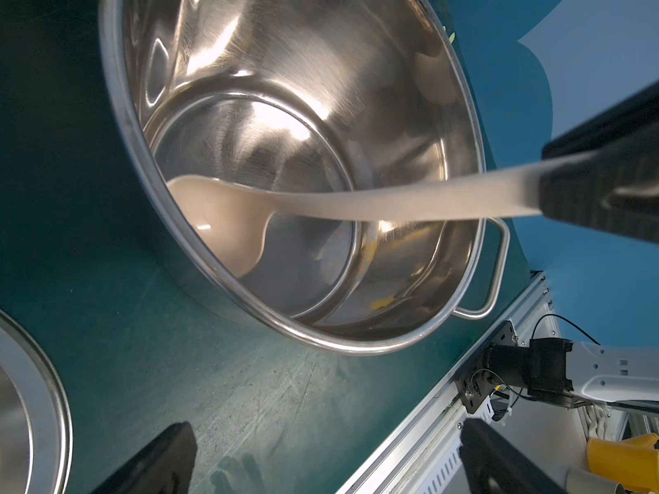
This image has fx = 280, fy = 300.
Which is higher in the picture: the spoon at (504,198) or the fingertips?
the spoon at (504,198)

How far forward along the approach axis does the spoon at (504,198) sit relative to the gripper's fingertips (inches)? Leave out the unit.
1.0

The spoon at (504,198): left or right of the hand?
right

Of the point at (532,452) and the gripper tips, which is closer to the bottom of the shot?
the point at (532,452)

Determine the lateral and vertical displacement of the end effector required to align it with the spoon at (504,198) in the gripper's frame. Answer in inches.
2.2 to the right, 2.6 up

